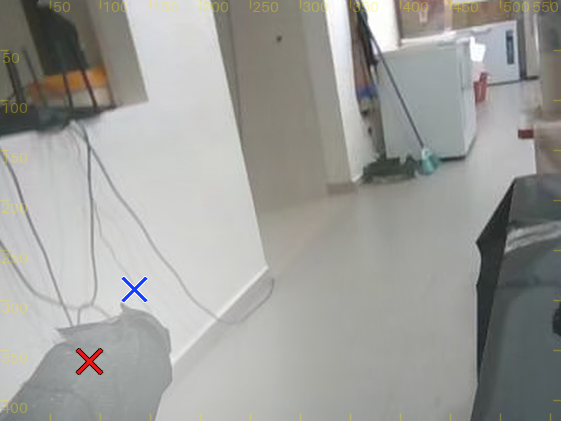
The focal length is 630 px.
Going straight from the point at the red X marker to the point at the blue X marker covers 1684 millimeters.
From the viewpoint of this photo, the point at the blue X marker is 1711 millimeters away.
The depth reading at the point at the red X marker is 81 millimeters.
